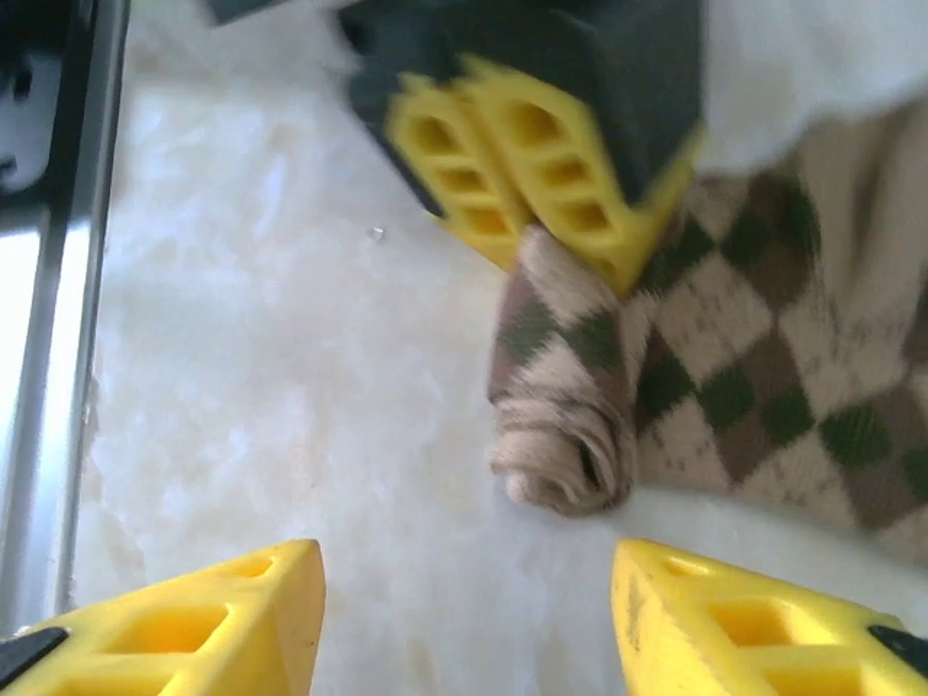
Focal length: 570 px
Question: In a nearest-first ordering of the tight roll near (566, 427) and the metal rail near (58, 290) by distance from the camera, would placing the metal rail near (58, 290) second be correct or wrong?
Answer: Correct.

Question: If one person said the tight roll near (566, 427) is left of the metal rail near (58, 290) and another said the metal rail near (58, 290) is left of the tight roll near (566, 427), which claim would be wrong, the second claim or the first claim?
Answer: The first claim.

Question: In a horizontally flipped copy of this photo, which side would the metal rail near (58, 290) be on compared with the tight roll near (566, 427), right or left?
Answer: Right.

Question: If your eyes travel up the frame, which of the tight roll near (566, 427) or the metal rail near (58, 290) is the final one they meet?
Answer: The metal rail.

